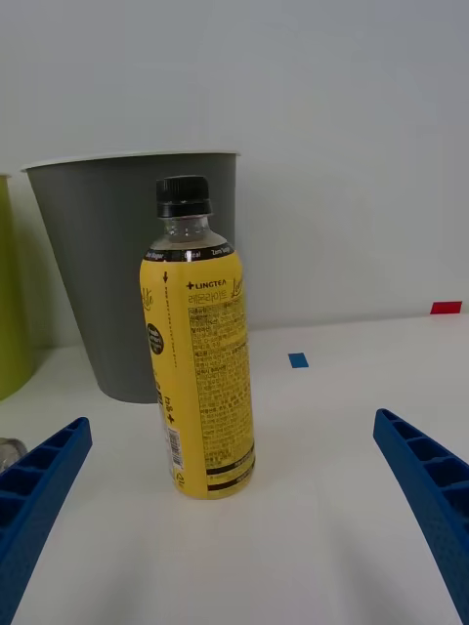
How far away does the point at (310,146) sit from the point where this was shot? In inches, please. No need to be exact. 18in
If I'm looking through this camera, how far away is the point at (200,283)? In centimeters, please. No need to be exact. 21cm
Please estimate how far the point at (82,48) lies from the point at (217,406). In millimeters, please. 421mm
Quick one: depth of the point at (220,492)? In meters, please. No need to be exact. 0.26m
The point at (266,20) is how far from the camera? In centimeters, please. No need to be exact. 42cm
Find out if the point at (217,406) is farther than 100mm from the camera yes
